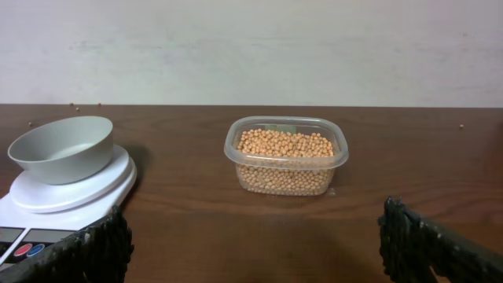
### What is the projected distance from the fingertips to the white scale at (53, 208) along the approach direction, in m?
roughly 0.162 m

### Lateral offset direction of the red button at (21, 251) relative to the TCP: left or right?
left

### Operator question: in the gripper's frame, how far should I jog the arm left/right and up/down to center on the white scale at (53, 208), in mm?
left 231 mm, down 125 mm

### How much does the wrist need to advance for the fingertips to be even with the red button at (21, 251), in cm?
roughly 12.0 cm

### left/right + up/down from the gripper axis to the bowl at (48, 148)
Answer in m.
left 0.295 m, down 0.092 m

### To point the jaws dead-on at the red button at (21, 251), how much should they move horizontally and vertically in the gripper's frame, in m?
left 0.240 m, down 0.145 m

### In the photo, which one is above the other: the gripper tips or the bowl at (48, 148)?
the bowl at (48, 148)

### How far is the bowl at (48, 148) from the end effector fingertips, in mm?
roughly 401 mm

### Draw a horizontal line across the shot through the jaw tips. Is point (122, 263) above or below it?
below

